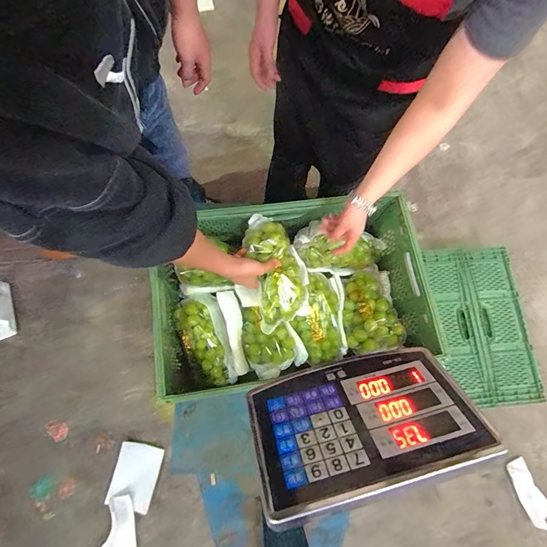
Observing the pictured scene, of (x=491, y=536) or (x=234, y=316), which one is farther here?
(x=491, y=536)

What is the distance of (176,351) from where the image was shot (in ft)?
2.77

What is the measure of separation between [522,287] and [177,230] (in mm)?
1733

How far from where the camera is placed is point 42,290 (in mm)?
1473

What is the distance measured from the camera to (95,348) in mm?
1389

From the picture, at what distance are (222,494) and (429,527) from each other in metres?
0.70

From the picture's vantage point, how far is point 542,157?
5.519 ft

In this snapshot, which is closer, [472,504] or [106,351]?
[472,504]

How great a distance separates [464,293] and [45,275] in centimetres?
181.2

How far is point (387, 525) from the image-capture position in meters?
1.09

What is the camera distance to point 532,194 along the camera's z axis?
5.498ft

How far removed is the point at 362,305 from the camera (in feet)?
2.81

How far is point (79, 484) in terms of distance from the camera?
1.38m

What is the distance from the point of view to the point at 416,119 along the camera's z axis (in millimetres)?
563

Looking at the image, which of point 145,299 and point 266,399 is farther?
point 145,299

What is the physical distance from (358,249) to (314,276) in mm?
140

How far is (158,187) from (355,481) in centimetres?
37.7

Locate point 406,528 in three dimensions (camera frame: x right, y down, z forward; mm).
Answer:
(436, 840, 1086)

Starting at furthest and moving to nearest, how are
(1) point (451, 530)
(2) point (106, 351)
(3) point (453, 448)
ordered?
1. (2) point (106, 351)
2. (1) point (451, 530)
3. (3) point (453, 448)

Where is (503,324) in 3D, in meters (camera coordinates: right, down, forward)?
(0.906, 0.201, 1.300)

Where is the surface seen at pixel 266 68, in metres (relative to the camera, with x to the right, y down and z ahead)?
(-0.016, -0.438, 0.707)

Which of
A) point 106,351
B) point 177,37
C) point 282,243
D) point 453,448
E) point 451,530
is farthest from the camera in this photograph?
point 106,351

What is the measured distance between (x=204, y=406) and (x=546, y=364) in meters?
1.45
